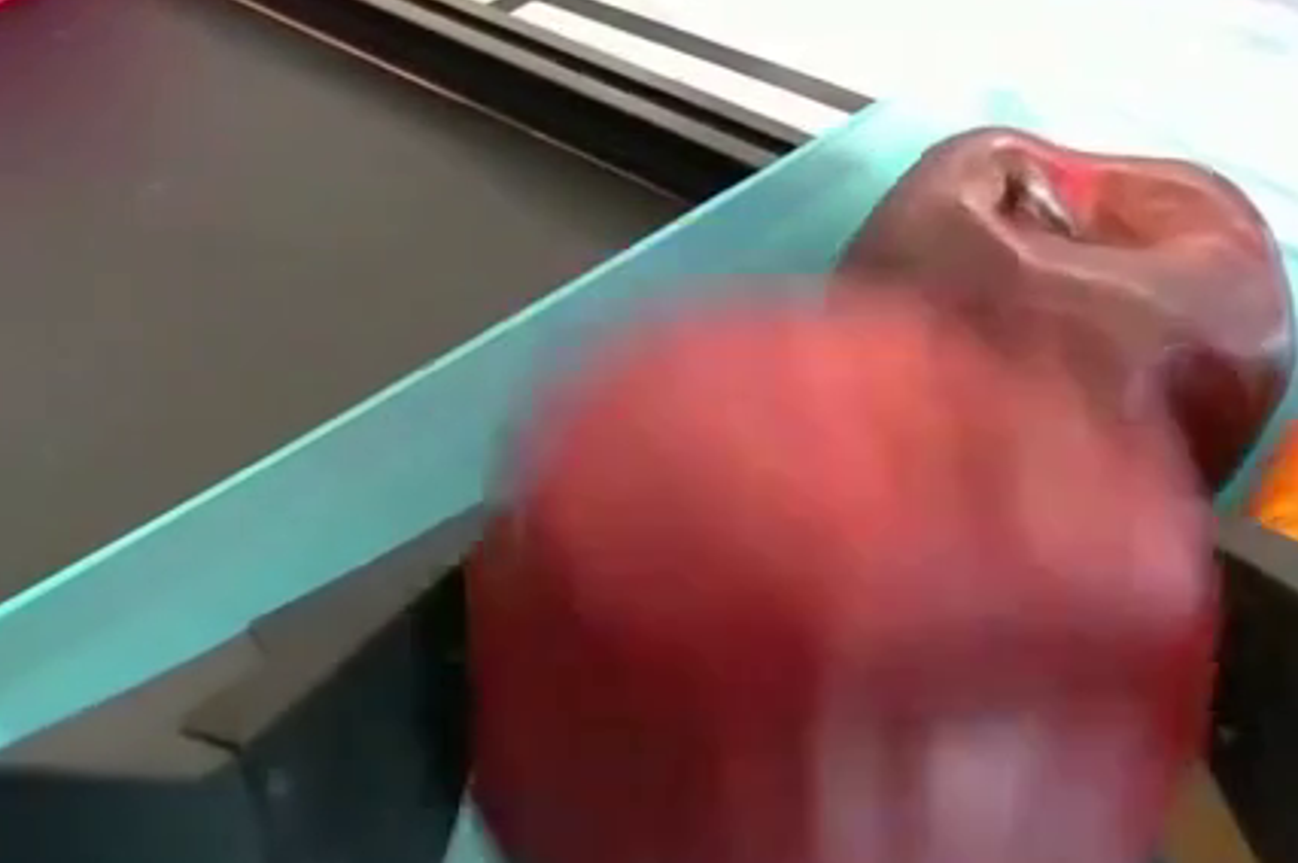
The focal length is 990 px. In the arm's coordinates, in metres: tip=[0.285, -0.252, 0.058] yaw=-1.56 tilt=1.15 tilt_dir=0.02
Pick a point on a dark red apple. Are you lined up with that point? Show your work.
Dark red apple: at (852, 609)
Spot straight below the gripper: (821, 549)
Offset right in the image ≈ -0.001 m
Offset up in the image ≈ -0.025 m
Image right, in the arm's axes = (cos(yaw), sin(yaw)) = (cos(-1.56), sin(-1.56)) = (0.011, -1.000)
Image up, in the arm's axes = (-sin(yaw), cos(yaw)) = (1.000, 0.011)
Move = offset right * image right + offset up * image up = -0.001 * (0.011, -1.000) + (-0.025) * (1.000, 0.011) = (-0.025, 0.001) m
Target = tip + move = (0.285, -0.252) + (-0.025, 0.001) = (0.260, -0.251) m
Distance to move = sqrt((-0.025)^2 + 0.001^2) = 0.025 m
Lined up (within 0.02 m)? 0.025 >= 0.02, so no
